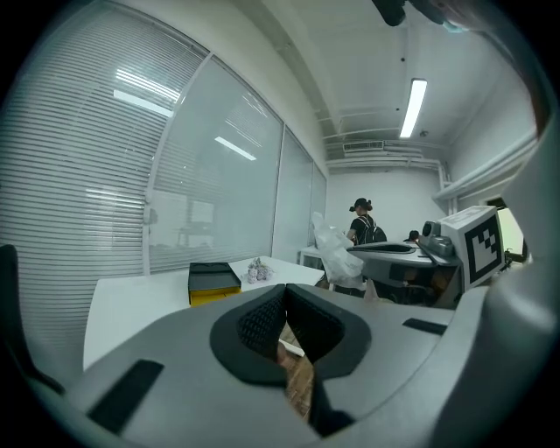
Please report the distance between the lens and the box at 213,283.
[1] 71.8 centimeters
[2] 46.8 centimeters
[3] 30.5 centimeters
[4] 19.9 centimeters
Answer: 2
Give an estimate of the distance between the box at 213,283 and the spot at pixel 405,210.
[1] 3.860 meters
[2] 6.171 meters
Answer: 1
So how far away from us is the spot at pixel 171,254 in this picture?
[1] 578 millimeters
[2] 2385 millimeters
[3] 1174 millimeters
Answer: 1
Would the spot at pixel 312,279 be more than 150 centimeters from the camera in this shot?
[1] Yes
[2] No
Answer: 2
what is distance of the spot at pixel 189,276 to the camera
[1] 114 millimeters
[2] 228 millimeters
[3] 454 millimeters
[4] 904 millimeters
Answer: 3
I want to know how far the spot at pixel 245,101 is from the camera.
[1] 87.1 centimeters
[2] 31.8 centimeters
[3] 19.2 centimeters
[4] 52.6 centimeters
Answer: 1
